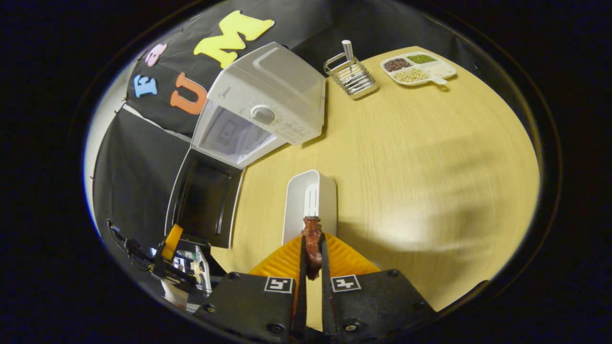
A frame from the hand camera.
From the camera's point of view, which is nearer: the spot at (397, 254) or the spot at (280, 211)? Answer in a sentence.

Of the spot at (397, 254) and the spot at (280, 211), the camera is closer to the spot at (397, 254).

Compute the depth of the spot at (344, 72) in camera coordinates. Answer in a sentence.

The camera depth at the spot at (344, 72) is 240mm.

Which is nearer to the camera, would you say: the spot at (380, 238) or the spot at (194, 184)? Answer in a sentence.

Comparing the spot at (380, 238) and the spot at (194, 184), the smaller distance from the camera belongs to the spot at (380, 238).

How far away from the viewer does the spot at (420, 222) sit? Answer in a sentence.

The distance between the camera and the spot at (420, 222) comes out to 123mm.

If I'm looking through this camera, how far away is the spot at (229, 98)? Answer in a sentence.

The camera is separated from the spot at (229, 98) by 194mm.

